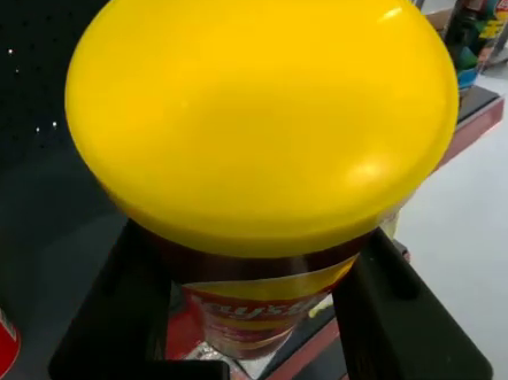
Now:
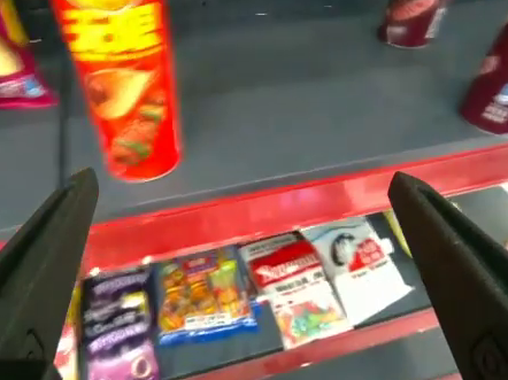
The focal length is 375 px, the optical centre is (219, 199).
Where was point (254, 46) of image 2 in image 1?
[80, 170]
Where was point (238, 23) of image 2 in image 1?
[60, 144]
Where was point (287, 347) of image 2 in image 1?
out of view
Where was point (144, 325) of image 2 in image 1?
out of view
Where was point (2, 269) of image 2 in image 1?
on the gripper
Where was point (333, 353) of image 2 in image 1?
out of view
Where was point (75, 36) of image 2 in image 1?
out of view
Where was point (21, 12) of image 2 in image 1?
out of view
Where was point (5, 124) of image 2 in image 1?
out of view
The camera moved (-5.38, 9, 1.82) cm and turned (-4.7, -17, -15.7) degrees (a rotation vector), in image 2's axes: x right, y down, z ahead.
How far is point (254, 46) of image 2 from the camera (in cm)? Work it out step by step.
In image 1: (80, 170)
Lens distortion: small
Without the rotation = (80, 170) rotated by (4.7, 17, 15.7) degrees = (211, 121)
Disparity in y = 121 - 46 = 75 px
Pixels from centre = 121 - 199 = -78 px
Depth = (focal length * move down - pixels from centre * move ahead) / disparity = (375 * 9 - (-78) * 1.82) / 75 = (3375 - (-141.96)) / 75 = 3516.96 / 75 = 46.9 cm
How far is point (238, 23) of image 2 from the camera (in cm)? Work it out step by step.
In image 1: (60, 144)
Lens distortion: small
Without the rotation = (60, 144) rotated by (4.7, 17, 15.7) degrees = (200, 93)
Disparity in y = 93 - 23 = 70 px
Pixels from centre = 93 - 199 = -106 px
Depth = (focal length * move down - pixels from centre * move ahead) / disparity = (375 * 9 - (-106) * 1.82) / 70 = (3375 - (-192.92)) / 70 = 3567.92 / 70 = 51.0 cm
